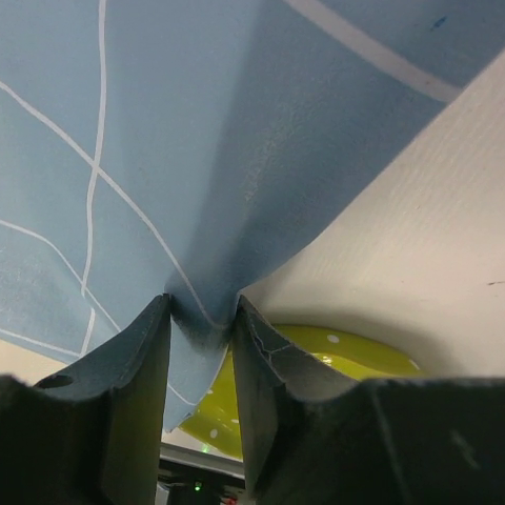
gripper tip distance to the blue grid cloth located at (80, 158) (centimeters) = 7.6
